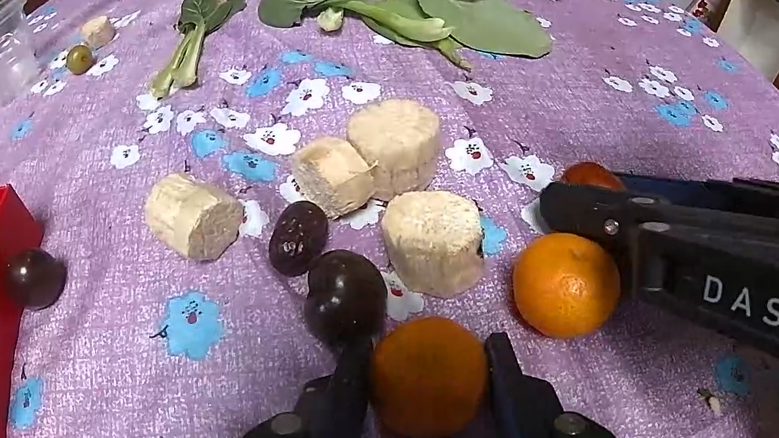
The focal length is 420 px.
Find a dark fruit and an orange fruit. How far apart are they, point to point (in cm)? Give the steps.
Dark fruit: pixel (300, 233), depth ≈ 13.7 cm
Orange fruit: pixel (431, 370), depth ≈ 10.3 cm
Difference across the image ≈ 5.7 cm
Depth difference = 13.7 - 10.3 = 3.4 cm
Total distance = √(difference across the image² + depth difference²) = √(5.7² + 3.4²) = 6.6 cm
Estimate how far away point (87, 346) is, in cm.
11.1
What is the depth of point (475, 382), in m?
0.105
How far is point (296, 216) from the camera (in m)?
0.139
